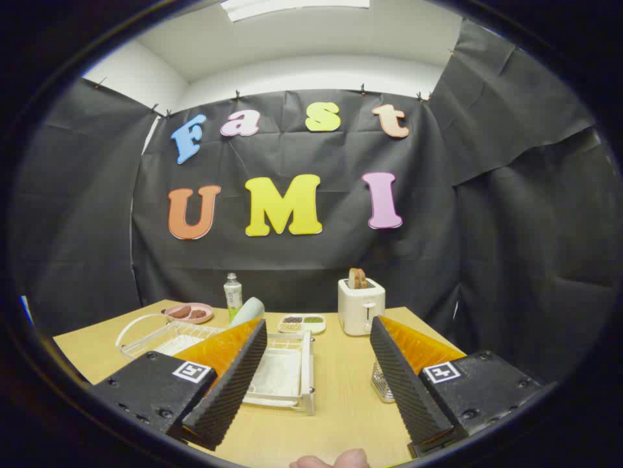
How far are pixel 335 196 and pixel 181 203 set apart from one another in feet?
2.307

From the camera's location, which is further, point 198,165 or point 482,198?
point 198,165

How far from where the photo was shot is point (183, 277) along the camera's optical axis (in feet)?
2.642

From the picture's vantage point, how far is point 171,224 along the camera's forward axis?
0.820 m

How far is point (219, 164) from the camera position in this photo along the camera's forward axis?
843 mm

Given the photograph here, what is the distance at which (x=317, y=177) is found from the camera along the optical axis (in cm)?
84.1

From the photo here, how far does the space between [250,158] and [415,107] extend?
91.8 centimetres

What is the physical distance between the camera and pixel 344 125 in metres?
0.850

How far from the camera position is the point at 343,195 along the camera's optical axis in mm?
835

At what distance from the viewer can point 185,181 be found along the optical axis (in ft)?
2.742

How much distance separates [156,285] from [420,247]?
1250 millimetres

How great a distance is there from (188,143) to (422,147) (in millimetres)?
1164

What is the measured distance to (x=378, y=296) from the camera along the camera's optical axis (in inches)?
21.46

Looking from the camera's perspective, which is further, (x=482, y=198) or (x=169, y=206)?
(x=169, y=206)

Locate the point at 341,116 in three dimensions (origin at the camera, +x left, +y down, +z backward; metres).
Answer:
(-0.136, -0.656, -0.851)

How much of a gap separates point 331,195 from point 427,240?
46.8 centimetres

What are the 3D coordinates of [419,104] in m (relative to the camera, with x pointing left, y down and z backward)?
(-0.579, -0.833, -0.814)

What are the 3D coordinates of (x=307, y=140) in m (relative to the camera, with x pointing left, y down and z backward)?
(0.021, -0.476, -0.847)

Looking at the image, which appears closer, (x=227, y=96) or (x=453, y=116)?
(x=453, y=116)

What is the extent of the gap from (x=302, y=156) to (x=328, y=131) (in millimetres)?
195

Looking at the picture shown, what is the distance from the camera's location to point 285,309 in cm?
80.5
